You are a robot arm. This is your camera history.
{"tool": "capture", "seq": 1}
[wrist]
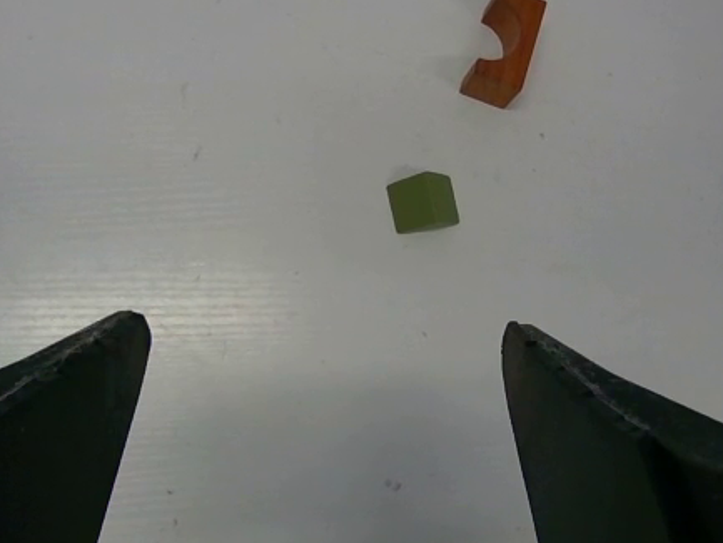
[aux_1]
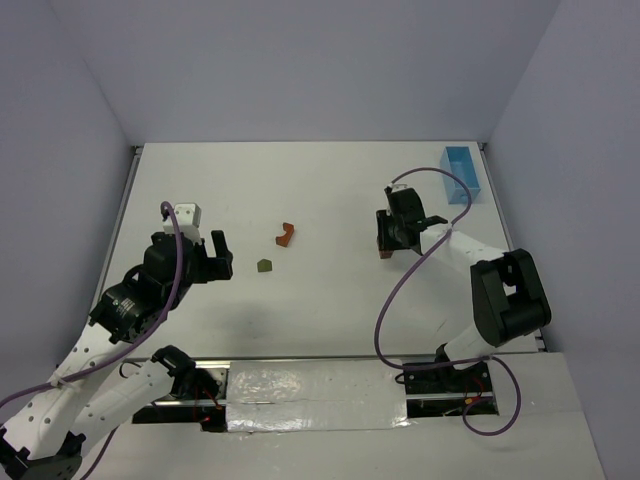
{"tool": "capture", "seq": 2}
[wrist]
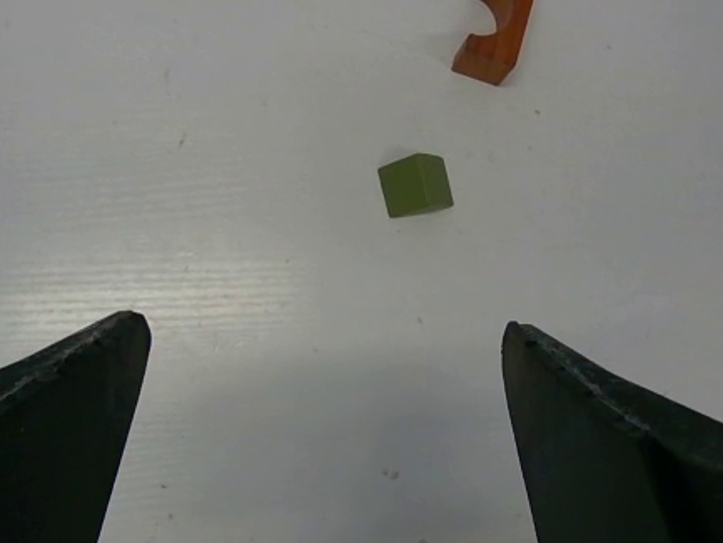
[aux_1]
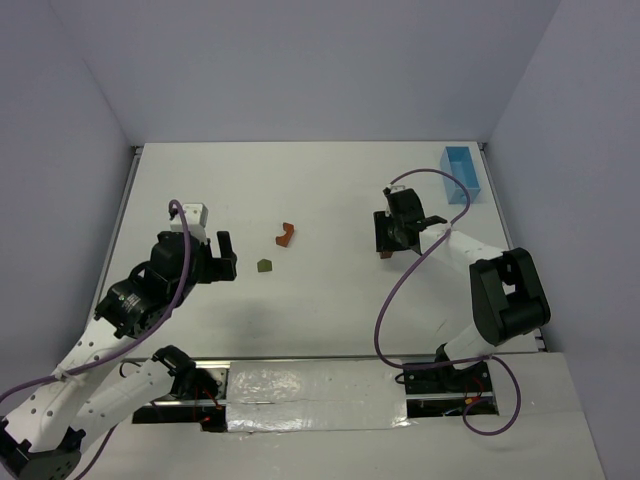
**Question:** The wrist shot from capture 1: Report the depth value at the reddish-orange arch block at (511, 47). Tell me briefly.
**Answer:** Roughly 38.5 centimetres.

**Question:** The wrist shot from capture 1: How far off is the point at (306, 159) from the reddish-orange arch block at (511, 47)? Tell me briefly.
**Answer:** The distance is about 13.8 centimetres.

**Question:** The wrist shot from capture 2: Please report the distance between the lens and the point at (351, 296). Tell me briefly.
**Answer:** That's 36.0 centimetres.

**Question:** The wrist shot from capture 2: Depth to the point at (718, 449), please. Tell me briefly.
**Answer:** I'd say 7.8 centimetres.

